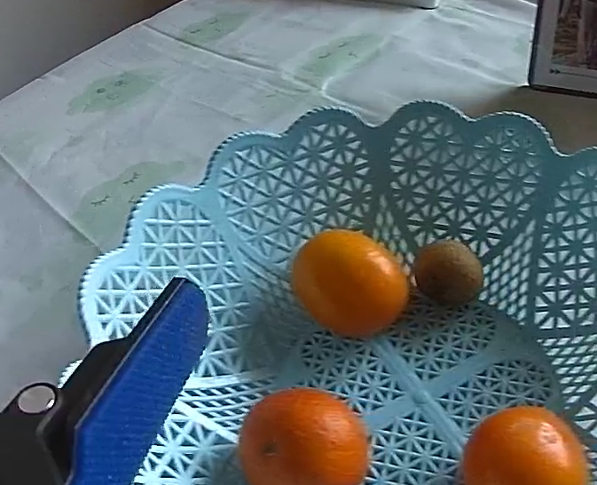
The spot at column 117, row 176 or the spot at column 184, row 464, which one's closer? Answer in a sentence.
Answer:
Measured from the camera, the closer of the spot at column 184, row 464 and the spot at column 117, row 176 is the spot at column 184, row 464.
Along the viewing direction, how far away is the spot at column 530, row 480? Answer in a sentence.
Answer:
From the lens, the spot at column 530, row 480 is about 5.2 inches away.
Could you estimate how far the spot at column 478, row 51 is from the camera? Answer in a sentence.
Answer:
Judging by eye, the spot at column 478, row 51 is 14.7 inches from the camera.
